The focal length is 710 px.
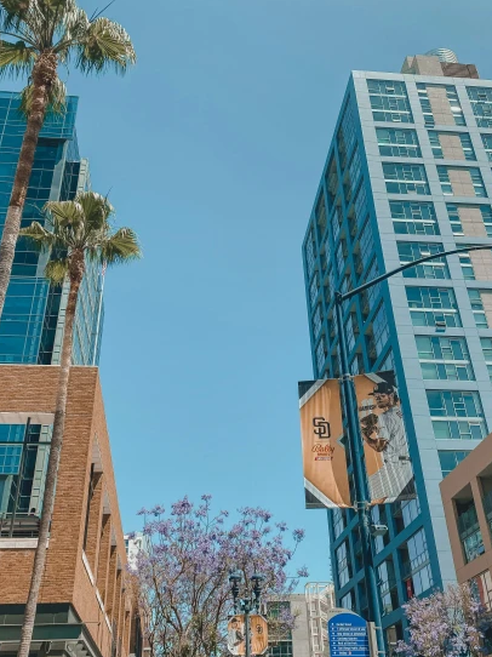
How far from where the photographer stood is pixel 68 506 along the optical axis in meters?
17.8

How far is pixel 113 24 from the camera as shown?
1682cm

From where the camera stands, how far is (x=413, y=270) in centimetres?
6689

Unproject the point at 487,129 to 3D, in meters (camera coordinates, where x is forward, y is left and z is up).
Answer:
(77.73, -26.93, 22.20)

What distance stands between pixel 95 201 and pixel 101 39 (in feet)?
19.7

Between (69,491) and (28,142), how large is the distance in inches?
340

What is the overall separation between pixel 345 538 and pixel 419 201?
121 ft

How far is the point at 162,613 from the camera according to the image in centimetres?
3300

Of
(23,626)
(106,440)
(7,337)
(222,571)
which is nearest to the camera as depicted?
(23,626)

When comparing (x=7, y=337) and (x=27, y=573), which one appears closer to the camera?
(x=27, y=573)

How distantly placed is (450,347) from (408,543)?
17219mm

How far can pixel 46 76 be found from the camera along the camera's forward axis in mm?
15755

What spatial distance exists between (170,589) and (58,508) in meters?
17.4

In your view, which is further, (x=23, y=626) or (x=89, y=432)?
(x=89, y=432)

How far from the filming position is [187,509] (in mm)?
36029

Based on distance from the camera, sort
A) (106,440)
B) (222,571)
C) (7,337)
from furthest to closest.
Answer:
(7,337) → (222,571) → (106,440)

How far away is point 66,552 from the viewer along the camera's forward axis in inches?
677

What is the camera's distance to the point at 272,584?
35.7 m

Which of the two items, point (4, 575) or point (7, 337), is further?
point (7, 337)

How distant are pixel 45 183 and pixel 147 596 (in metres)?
45.2

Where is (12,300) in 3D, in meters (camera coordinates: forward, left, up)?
(62.30, 20.39, 2.53)

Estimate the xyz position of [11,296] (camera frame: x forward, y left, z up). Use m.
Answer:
(62.40, 20.53, 2.85)

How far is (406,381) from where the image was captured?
60329 millimetres
